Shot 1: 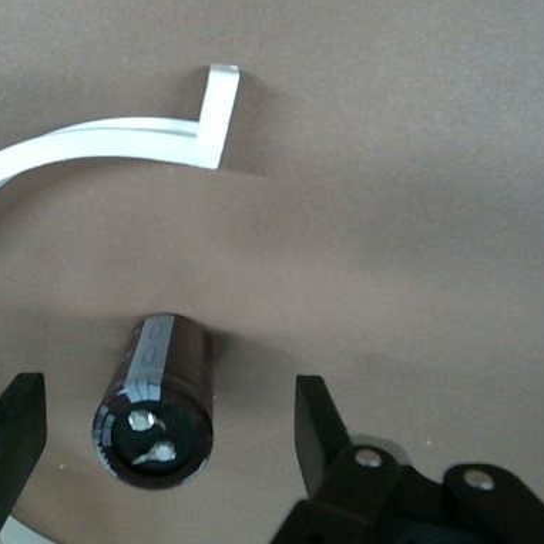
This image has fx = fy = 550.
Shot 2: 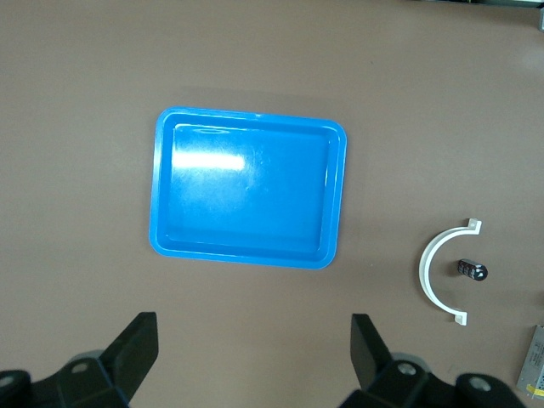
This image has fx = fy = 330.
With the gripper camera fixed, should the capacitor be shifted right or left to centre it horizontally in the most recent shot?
left

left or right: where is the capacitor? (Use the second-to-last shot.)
left

